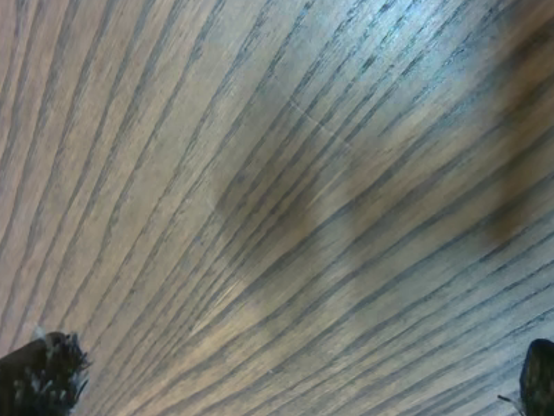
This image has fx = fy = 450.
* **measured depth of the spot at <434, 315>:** 13 centimetres
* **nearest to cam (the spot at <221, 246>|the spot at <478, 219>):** The spot at <478, 219>
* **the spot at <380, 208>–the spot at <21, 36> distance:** 13 centimetres
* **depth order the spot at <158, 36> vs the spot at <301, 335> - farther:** The spot at <301, 335>
